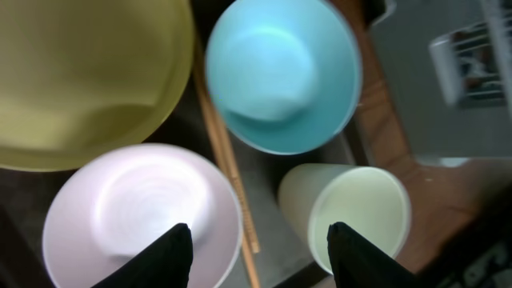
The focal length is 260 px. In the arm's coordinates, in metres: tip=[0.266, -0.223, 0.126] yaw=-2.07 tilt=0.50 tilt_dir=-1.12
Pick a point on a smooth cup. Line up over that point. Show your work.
Smooth cup: at (374, 204)
Spot straight below the gripper: (214, 182)
Gap right in the image ≈ 0.113 m
Gap up in the image ≈ -0.016 m
Image right, in the arm's axes = (cos(yaw), sin(yaw)) = (cos(-2.07), sin(-2.07)) = (-0.479, -0.878)
Image up, in the arm's axes = (-sin(yaw), cos(yaw)) = (0.878, -0.479)
Move = gap right × image right + gap up × image up = 0.113 × (-0.479, -0.878) + (-0.016) × (0.878, -0.479) = (-0.068, -0.092) m
Target = tip + move = (0.266, -0.223) + (-0.068, -0.092) = (0.198, -0.315) m
Distance to move = √((-0.068)² + (-0.092)²) = 0.114 m
Already lined up (within 0.02 m)? 0.114 ≥ 0.02, so no
